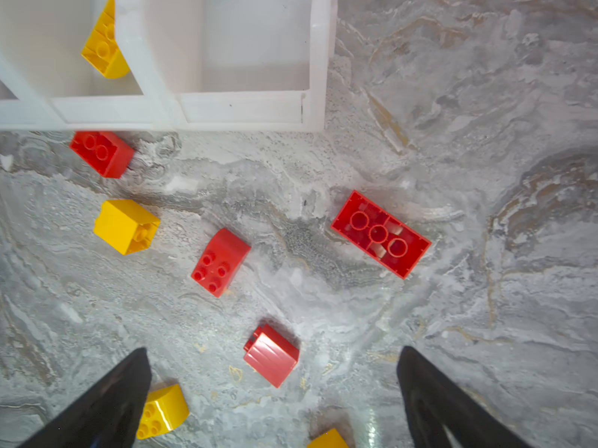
Looking at the picture, are the fingertips to the right or to the left of the yellow lego at (x=126, y=224)?
A. right B. left
A
Looking at this image, is the yellow lego at (x=126, y=224) placed to the right or the left of the red lego at (x=365, y=224)?
A. left B. right
A
